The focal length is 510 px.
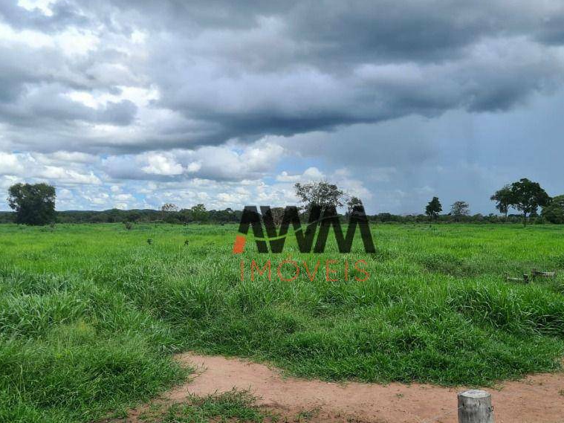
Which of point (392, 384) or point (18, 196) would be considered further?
point (18, 196)

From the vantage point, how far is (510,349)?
612 centimetres

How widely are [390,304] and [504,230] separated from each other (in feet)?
72.3

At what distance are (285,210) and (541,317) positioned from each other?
33.1 feet

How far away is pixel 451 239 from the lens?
18960 mm

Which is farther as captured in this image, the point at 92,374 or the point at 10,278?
the point at 10,278

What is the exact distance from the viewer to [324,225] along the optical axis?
18.9 m

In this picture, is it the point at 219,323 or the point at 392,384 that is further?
the point at 219,323

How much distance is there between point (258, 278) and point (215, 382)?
3.60m

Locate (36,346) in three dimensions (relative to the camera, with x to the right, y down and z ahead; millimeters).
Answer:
(-2686, 1471, 5579)

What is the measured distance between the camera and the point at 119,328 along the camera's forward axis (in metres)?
6.72

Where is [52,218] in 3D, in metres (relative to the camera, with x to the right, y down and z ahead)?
(-25.17, 0.84, 56.27)

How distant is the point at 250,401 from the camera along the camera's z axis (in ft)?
16.1

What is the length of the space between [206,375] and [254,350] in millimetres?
919

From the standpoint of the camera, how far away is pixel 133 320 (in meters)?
6.90

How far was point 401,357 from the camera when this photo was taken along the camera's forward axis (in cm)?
583

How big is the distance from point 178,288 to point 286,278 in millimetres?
2100

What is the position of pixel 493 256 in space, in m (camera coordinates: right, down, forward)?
(5.45, 1.17, 13.15)

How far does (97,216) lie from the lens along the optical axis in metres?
55.2

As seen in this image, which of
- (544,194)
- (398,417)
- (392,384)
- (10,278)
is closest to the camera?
(398,417)

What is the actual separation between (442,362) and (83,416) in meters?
3.76

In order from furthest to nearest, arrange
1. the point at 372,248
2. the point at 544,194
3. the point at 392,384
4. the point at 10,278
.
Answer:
the point at 544,194, the point at 372,248, the point at 10,278, the point at 392,384

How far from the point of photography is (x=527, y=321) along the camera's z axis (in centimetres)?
697
